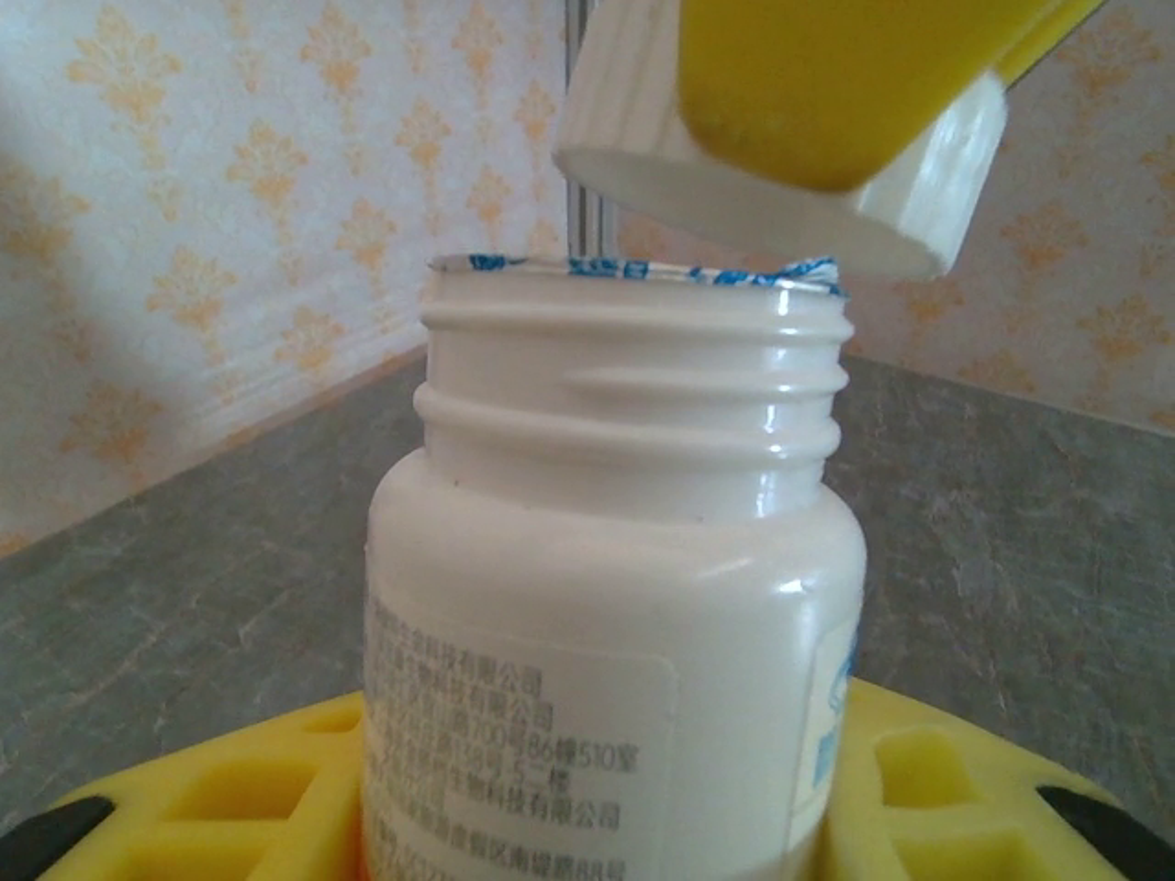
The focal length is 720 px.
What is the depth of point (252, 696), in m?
0.30
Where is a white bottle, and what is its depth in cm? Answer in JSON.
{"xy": [617, 560], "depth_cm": 4.9}
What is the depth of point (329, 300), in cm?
53.5
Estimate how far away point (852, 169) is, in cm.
5.4
